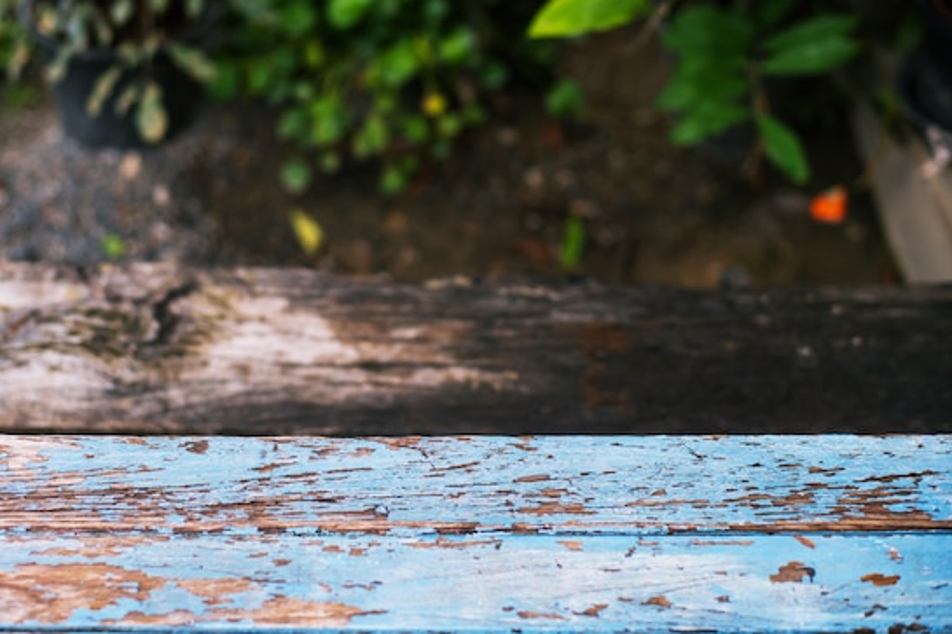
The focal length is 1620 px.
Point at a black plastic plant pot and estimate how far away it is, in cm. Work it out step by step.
Pixel: (109, 112)
Endpoints: (25, 23), (187, 126)
Apparent size = √((187 - 25)² + (126 - 23)²) = 192 px
Actual size ≈ 26.6 cm
Distance = focal length · actual size / apparent size = 1620 · 26.6 / 192 = 224.4 cm
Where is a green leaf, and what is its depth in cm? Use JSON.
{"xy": [589, 7], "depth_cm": 146.1}
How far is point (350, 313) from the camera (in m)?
1.36
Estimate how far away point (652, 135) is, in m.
2.25
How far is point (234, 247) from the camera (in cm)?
215.9
